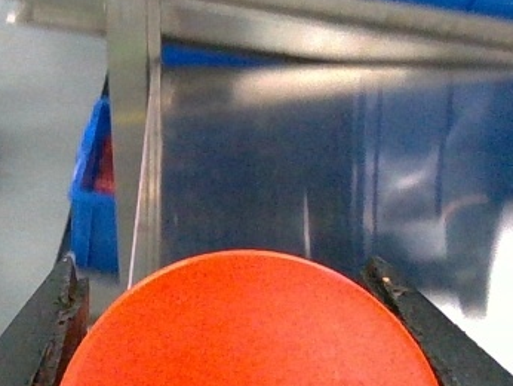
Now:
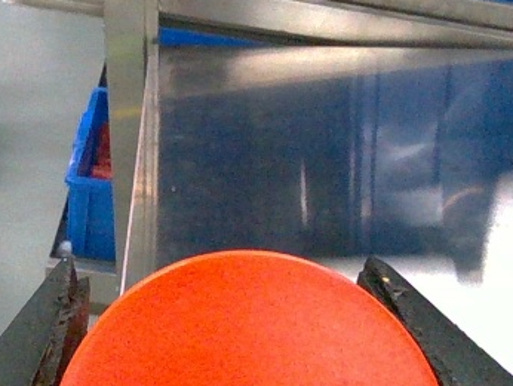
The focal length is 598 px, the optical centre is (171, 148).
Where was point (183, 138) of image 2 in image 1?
[185, 164]
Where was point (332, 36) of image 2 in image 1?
[334, 55]
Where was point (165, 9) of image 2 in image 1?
[167, 29]
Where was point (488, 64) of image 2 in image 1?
[490, 85]
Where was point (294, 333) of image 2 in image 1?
on the gripper
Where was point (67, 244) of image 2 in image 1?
[71, 255]
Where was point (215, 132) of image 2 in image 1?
[218, 158]
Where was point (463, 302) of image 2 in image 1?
hidden
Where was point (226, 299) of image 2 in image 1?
moved
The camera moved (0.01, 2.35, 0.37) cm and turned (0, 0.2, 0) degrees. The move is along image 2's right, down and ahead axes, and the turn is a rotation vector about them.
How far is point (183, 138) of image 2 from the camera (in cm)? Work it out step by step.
Match in image 1: (185, 164)
Lens distortion: small
Corrected for the turn = (185, 164) rotated by (0, -0.2, 0) degrees = (183, 164)
Shift in y = 164 - 138 = 26 px
Pixels from centre = 164 - 148 = 16 px
Depth = (focal length × move down - pixels from centre × move ahead) / shift = (598 × 2.35 - 16 × 0.37) / 26 = (1405.3 - 5.92) / 26 = 1399.38 / 26 = 53.8 cm
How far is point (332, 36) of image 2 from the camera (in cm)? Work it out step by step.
Match in image 1: (334, 55)
Lens distortion: small
Corrected for the turn = (334, 55) rotated by (0, -0.2, 0) degrees = (332, 55)
Shift in y = 55 - 36 = 19 px
Pixels from centre = 55 - 148 = -93 px
Depth = (focal length × move down - pixels from centre × move ahead) / shift = (598 × 2.35 - (-93) × 0.37) / 19 = (1405.3 - (-34.41)) / 19 = 1439.71 / 19 = 75.8 cm
